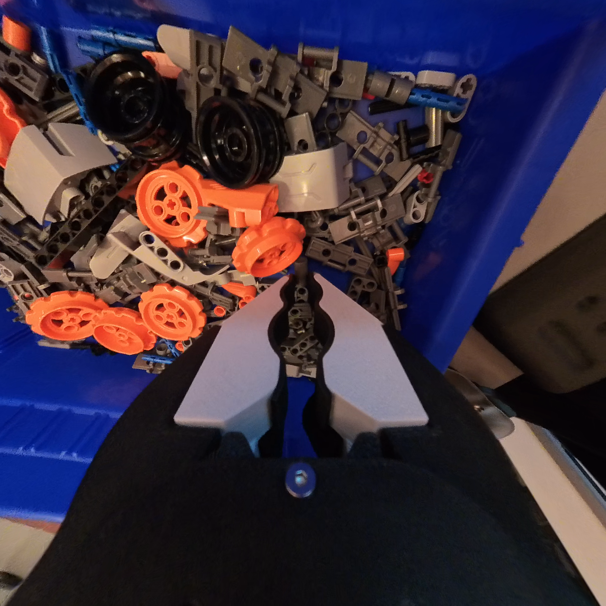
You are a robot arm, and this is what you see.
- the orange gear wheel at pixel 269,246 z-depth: 11.8 cm
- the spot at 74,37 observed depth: 10.6 cm
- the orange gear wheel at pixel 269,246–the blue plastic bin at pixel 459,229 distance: 8.3 cm
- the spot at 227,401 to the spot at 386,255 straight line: 11.3 cm
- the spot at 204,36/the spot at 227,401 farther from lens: the spot at 204,36
